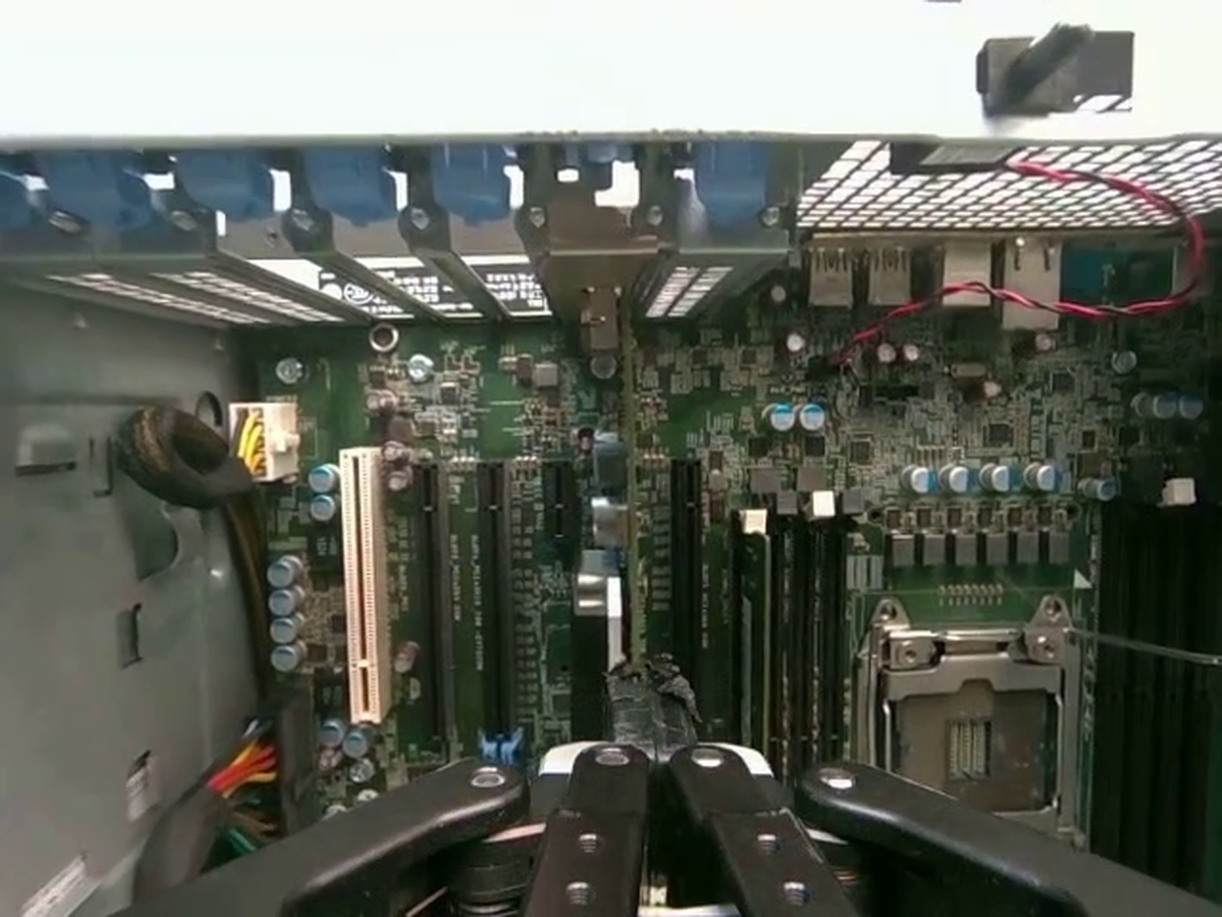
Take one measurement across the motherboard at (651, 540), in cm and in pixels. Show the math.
True span ≈ 27.2 cm
Endpoints: (271, 525), (1098, 559)
Apparent span = √((1098 - 271)² + (559 - 525)²) = 828 px
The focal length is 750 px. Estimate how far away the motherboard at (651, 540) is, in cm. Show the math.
Depth = focal length · true span / apparent span = 750 · 27.2 / 828 = 24.6 cm
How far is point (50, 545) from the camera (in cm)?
15.8
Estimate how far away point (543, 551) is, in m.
0.245
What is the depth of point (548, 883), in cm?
7.5
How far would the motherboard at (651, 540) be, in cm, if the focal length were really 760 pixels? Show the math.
Depth = focal length · true span / apparent span = 760 · 27.2 / 828 = 25.0 cm
